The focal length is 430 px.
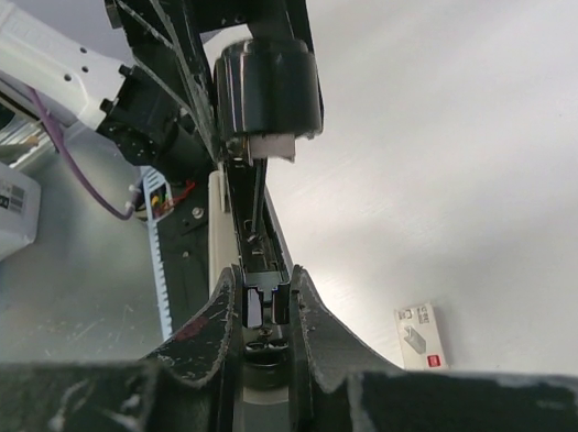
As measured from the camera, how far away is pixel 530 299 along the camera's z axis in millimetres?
323

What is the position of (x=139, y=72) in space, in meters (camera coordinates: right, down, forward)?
(-0.160, -0.154, 0.456)

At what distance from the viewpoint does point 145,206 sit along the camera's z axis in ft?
1.930

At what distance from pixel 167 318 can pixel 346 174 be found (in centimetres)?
25.3

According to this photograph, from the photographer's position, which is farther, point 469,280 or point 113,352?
point 113,352

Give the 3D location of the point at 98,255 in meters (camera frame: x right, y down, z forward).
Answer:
(-0.263, 0.055, 0.589)

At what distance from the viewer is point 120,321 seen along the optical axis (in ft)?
1.683

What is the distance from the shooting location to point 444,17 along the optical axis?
19.27 inches

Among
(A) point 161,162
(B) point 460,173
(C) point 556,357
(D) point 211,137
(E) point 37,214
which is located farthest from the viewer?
(E) point 37,214

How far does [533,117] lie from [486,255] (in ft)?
0.454

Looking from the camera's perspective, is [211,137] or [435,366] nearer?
[211,137]

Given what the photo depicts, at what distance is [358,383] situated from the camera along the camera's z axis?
0.033 m

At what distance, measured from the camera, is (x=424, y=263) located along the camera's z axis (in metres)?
0.374

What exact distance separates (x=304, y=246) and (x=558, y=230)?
0.222 meters

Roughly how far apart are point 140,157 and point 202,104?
37.7 cm

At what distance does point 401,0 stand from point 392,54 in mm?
89

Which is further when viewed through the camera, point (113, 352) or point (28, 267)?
point (28, 267)

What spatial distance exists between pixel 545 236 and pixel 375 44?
0.306m

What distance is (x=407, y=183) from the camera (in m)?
0.417

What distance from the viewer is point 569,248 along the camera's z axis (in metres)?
0.326

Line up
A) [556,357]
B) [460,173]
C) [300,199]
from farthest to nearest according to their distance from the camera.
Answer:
[300,199] → [460,173] → [556,357]

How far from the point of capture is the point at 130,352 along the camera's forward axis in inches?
19.05

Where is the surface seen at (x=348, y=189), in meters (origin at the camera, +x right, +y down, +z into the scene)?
(0.061, -0.027, 0.446)
